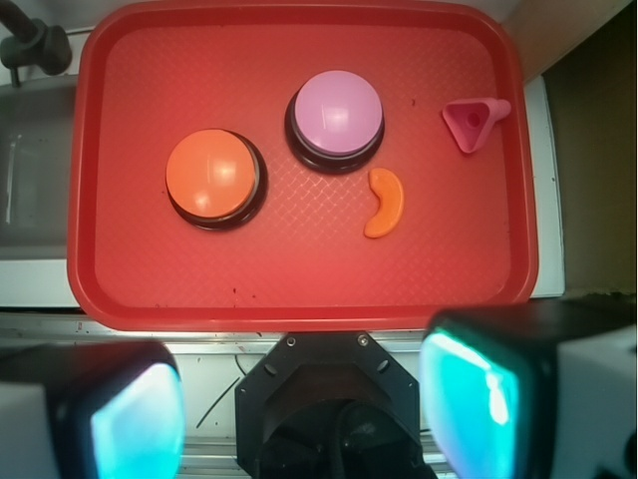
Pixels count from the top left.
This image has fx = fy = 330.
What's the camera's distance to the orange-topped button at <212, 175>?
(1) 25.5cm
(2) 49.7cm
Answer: 1
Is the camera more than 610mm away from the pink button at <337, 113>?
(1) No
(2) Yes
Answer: 1
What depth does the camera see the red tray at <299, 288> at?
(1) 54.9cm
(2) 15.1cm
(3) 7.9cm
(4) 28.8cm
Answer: 4
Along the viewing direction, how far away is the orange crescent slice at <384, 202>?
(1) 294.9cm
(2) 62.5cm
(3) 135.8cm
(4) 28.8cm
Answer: 4
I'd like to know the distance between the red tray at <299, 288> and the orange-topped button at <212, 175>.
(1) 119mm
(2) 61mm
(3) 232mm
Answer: 1
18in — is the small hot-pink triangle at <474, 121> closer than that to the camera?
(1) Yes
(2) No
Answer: 1
